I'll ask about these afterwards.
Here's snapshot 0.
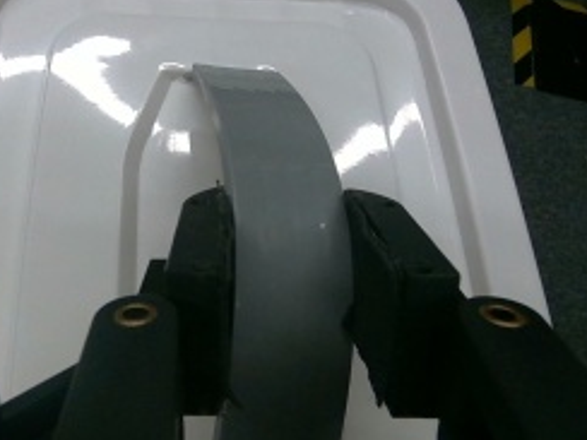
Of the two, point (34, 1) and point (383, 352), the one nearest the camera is point (383, 352).
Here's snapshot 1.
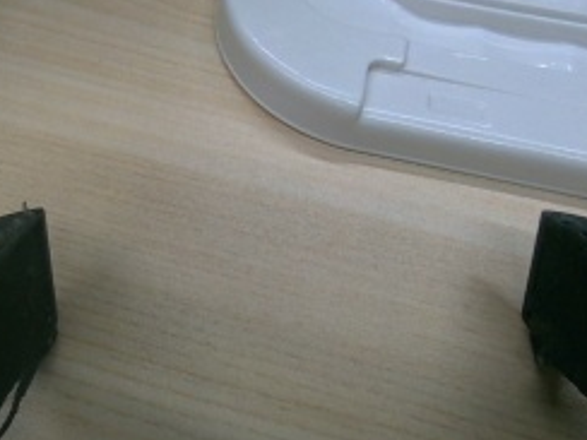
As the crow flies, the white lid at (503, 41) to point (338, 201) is 5.7 centimetres.
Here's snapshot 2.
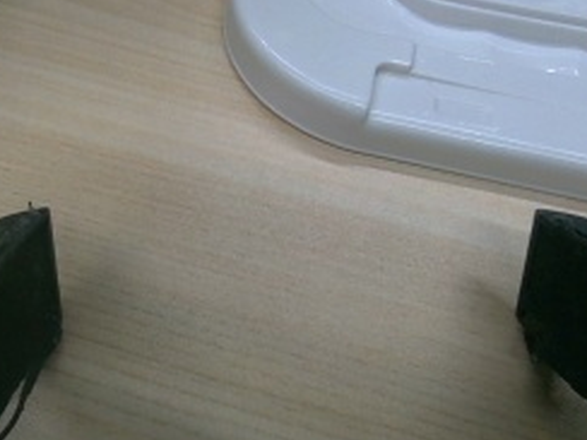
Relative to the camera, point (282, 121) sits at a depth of 11.9 centimetres.
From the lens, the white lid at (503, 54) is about 12.5 centimetres away.
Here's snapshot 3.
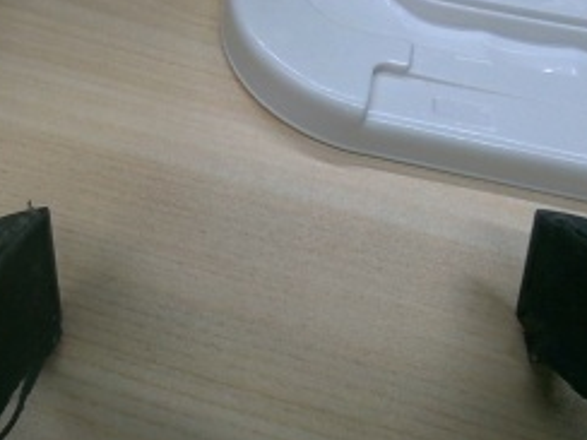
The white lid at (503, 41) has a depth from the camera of 12.6 centimetres.
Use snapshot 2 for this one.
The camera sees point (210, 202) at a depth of 10.9 centimetres.
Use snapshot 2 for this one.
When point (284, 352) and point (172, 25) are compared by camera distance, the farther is point (172, 25).
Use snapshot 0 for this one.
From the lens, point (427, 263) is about 7.7 centimetres away.
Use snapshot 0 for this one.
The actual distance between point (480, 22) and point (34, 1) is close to 140.1 centimetres.
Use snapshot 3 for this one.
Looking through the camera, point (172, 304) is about 9.9 centimetres away.
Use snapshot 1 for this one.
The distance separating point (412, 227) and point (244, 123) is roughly 4.3 centimetres.
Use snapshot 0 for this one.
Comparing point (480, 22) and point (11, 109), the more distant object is point (480, 22).
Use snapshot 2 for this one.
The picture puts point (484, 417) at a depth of 9.5 centimetres.
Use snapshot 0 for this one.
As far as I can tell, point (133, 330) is 6.5 centimetres from the camera.
